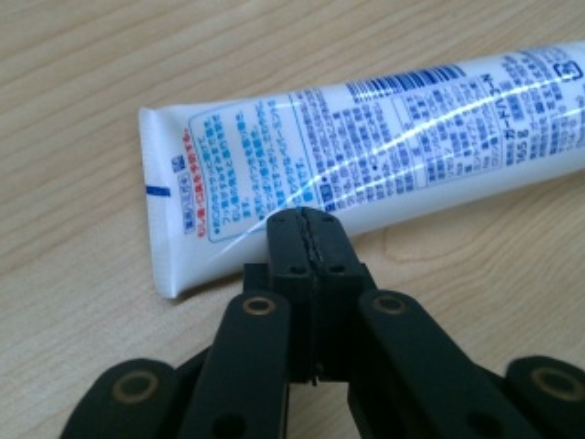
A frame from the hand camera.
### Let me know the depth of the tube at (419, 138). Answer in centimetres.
About 11.8cm

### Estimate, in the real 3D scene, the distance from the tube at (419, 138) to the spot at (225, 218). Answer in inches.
About 2.4in

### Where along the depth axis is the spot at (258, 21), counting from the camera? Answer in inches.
About 6.1in

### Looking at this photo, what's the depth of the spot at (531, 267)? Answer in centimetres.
About 13.4cm

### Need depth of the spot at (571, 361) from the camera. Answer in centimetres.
About 12.5cm

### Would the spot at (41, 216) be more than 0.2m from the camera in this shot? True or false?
False

